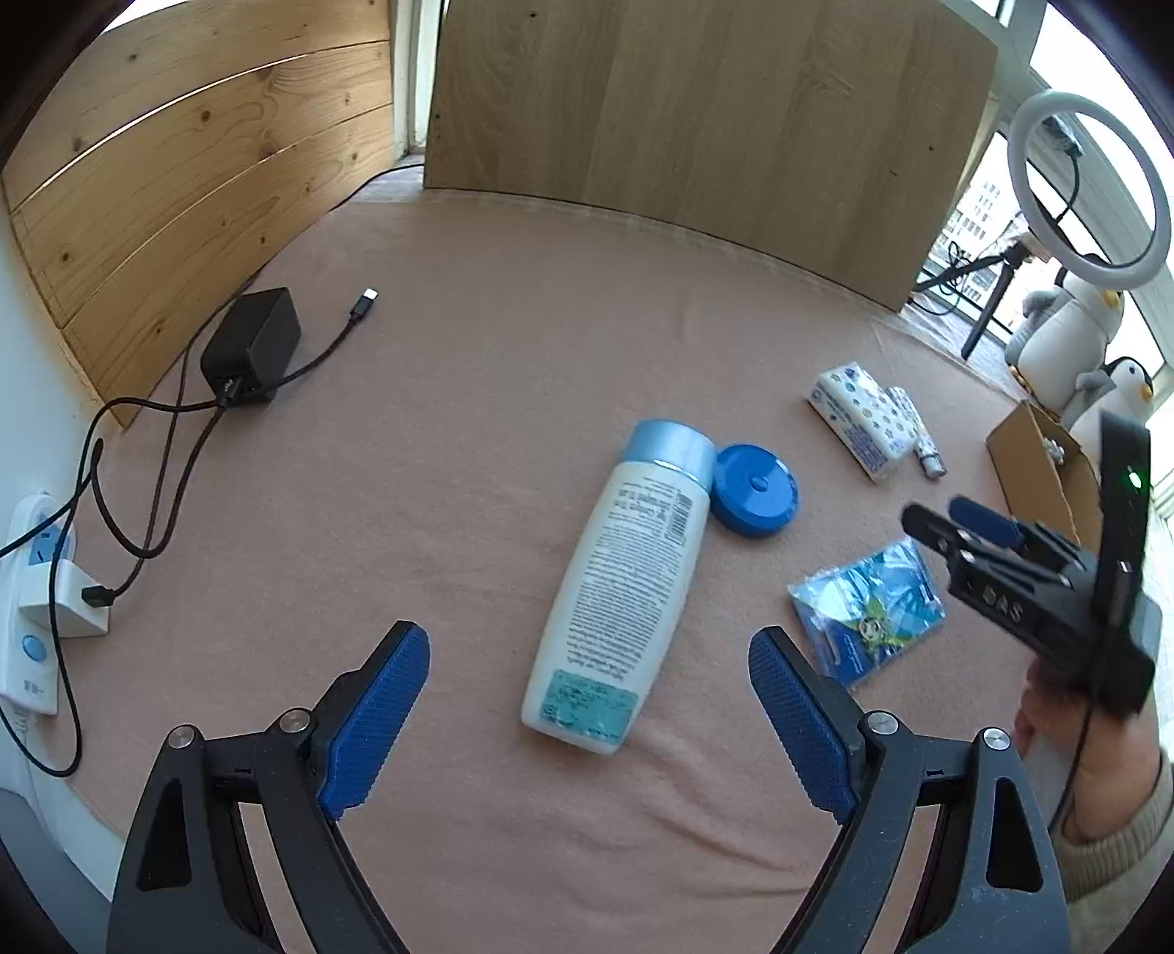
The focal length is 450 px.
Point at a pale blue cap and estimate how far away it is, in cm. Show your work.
Pixel: (671, 450)
Edges: (631, 435), (714, 465)
Apparent size = sqrt((714 - 631)**2 + (465 - 435)**2) = 88 px
True size ~ 4.0 cm
Distance from the camera = focal length * true size / apparent size = 450 * 4.0 / 88 = 20.5 cm
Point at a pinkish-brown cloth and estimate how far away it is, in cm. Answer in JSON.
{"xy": [514, 353], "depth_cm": 25.1}
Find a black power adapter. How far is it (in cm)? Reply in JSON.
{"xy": [250, 346], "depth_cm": 17.5}
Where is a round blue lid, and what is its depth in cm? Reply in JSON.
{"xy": [754, 490], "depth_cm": 21.1}
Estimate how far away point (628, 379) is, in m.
0.254
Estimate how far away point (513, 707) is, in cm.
15.7
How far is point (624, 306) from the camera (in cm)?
29.2
